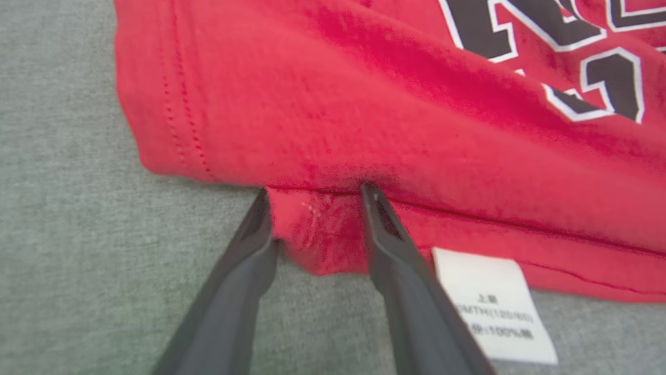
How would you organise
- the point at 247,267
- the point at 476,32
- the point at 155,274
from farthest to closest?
the point at 476,32
the point at 155,274
the point at 247,267

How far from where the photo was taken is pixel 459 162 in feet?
0.35

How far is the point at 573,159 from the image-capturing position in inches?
4.87

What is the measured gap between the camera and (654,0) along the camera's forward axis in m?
0.15

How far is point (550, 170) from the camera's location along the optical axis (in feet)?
0.37

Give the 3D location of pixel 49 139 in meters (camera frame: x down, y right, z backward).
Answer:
(-0.016, -0.097, -0.108)

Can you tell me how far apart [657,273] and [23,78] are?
0.25 m

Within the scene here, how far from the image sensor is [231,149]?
9.7cm

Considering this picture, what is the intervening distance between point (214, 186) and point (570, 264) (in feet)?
0.41

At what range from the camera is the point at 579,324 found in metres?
0.11

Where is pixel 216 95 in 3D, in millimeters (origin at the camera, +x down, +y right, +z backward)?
(-27, -35, -96)

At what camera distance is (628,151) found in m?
0.13

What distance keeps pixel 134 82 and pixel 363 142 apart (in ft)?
0.23

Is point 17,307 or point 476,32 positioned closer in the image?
point 17,307

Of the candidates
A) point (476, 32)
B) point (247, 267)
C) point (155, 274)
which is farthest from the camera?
point (476, 32)

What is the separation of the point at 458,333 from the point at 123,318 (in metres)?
0.09

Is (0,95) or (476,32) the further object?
(476,32)

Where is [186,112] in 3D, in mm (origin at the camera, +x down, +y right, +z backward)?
(-22, -43, -95)

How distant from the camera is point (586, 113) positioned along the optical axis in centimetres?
12.4

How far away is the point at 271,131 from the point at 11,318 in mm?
88

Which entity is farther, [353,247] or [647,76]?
[647,76]

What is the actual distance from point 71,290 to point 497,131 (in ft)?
0.48

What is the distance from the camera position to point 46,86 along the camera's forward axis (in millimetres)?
116
